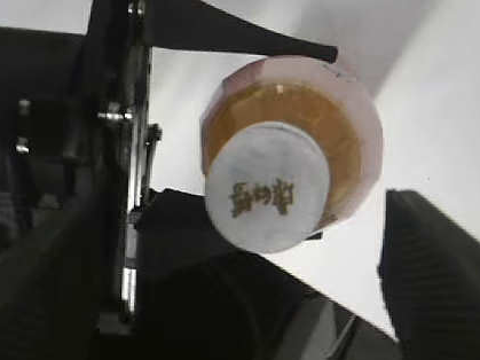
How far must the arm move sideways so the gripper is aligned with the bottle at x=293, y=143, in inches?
Estimate: 0.5 in right.
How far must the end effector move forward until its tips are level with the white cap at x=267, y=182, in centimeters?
Approx. 1.0 cm.
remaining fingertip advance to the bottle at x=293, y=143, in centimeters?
Approx. 1.7 cm.
